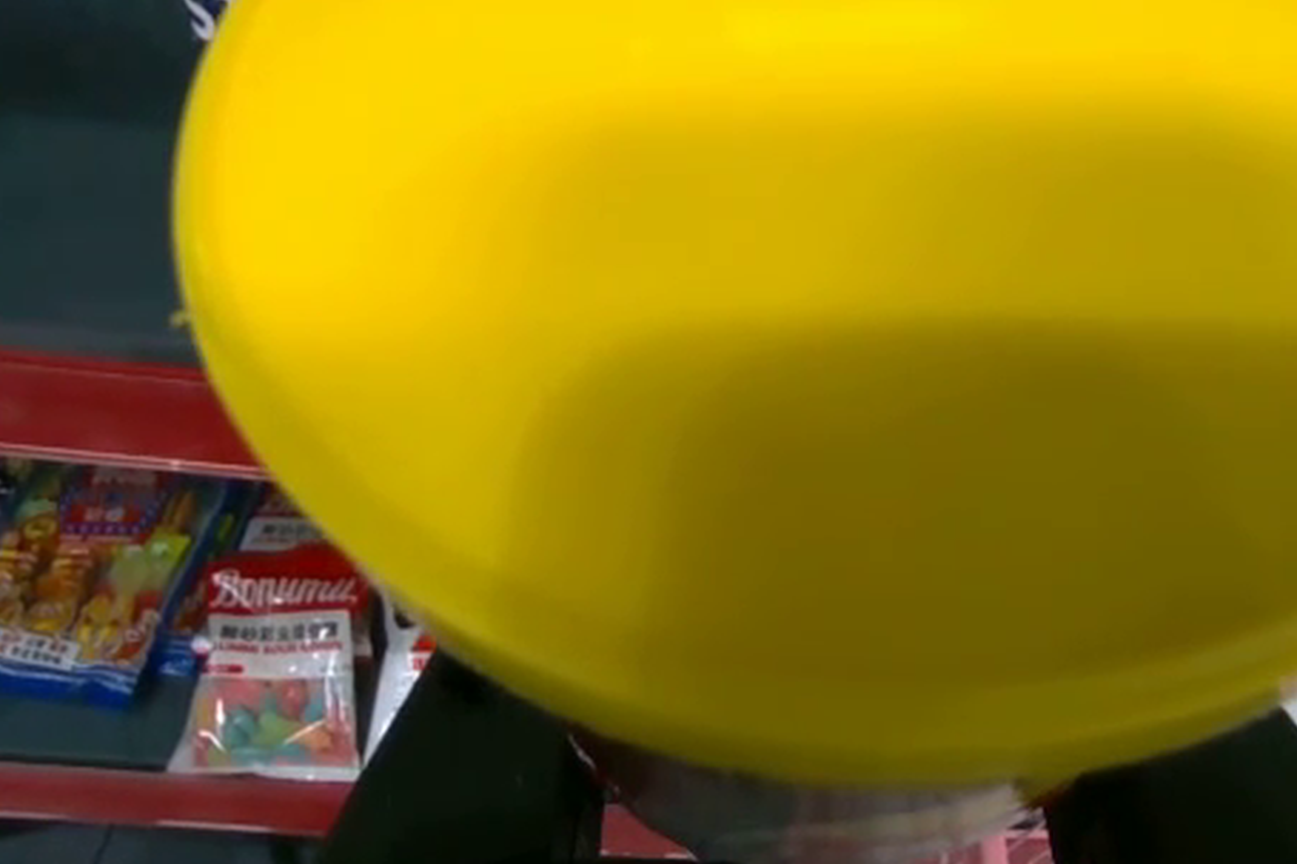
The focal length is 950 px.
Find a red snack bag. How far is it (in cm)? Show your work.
Position in the image: (272, 725)
Opposite edges: (264, 774), (278, 555)
Apparent size = sqrt((278 - 264)^2 + (774 - 555)^2) = 219 px
True size: about 15.8 cm
Distance from the camera = focal length * true size / apparent size = 950 * 15.8 / 219 = 68.5 cm
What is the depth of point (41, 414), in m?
0.33
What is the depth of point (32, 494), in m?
0.73
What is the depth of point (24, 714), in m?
0.66
